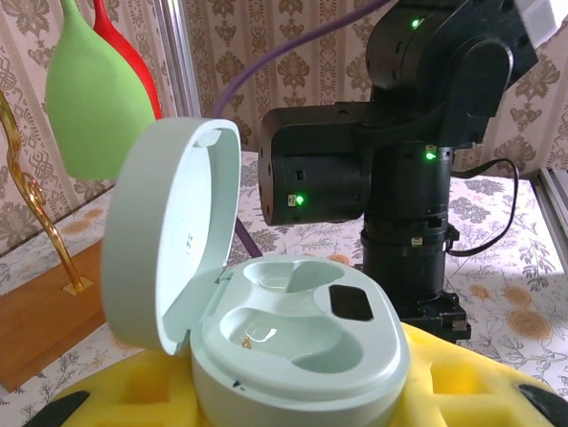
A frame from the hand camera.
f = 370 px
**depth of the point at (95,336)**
approximately 0.390 meters

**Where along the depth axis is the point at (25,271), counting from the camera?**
approximately 0.492 meters

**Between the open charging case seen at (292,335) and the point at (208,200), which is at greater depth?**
the point at (208,200)

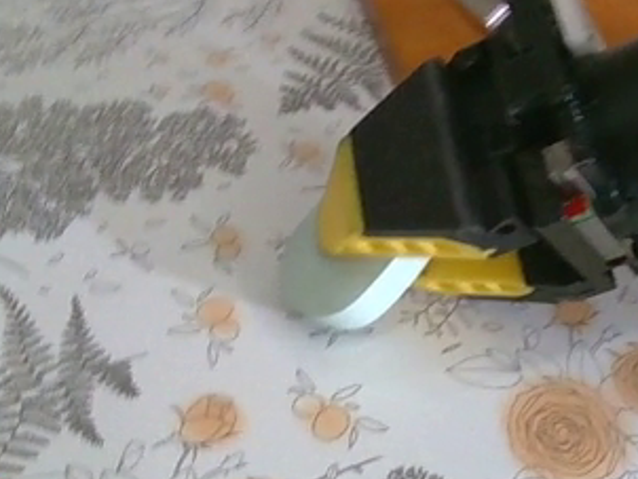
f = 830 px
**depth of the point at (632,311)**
approximately 0.307 meters

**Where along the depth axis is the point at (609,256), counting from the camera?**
approximately 0.243 meters

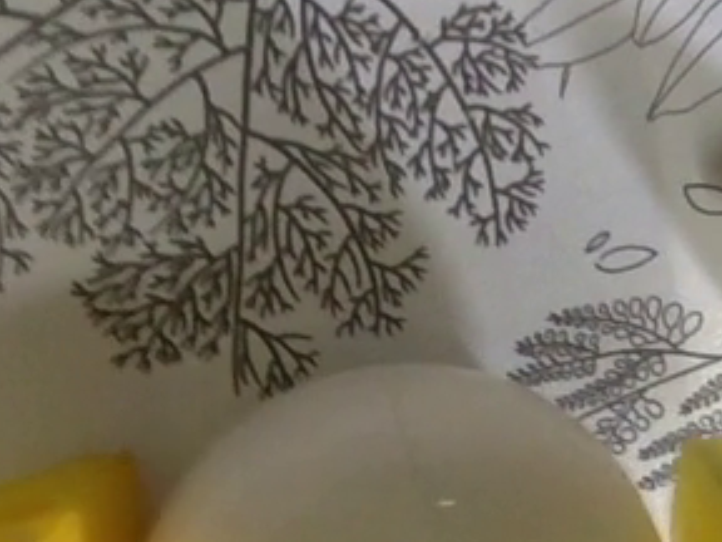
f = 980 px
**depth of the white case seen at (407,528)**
approximately 0.083 meters

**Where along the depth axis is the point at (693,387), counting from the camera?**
approximately 0.103 meters

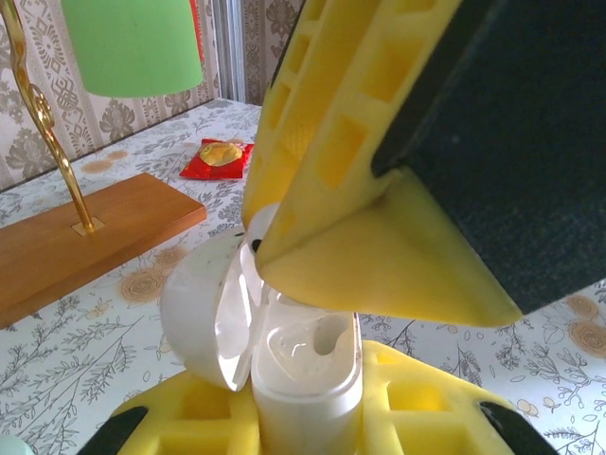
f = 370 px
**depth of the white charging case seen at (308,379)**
approximately 0.062 meters

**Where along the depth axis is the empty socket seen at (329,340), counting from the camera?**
approximately 0.075 meters

